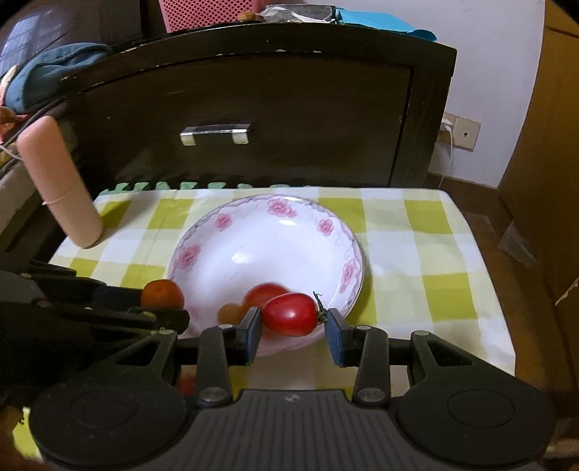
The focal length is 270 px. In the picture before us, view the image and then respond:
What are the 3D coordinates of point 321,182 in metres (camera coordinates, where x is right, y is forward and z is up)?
(0.039, 0.346, 0.091)

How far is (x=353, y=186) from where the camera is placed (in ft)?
1.13

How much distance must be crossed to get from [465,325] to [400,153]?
0.21 m

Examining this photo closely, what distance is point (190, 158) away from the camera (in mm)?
340

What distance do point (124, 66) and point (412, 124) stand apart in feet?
1.20

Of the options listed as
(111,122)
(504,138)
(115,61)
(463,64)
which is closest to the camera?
(115,61)

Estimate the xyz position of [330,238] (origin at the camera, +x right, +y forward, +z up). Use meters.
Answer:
(0.039, 0.271, 0.013)

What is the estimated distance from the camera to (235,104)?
0.28 m

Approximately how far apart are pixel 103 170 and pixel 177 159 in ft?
0.54

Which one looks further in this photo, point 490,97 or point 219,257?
point 490,97

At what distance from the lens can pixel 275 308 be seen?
0.447ft

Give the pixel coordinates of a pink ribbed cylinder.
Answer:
[60,188]

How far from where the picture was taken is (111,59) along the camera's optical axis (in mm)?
221

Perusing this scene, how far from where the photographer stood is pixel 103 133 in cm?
31.3

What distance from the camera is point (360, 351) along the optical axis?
0.309 feet

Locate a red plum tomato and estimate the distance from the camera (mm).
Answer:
(290, 314), 133 mm

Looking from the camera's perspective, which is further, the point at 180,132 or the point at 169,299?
the point at 180,132

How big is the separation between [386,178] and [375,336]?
0.931ft

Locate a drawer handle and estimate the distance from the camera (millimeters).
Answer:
(215, 133), 292 millimeters

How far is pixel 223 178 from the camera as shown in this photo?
360mm

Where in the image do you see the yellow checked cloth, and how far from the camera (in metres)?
[427,261], 0.265 metres
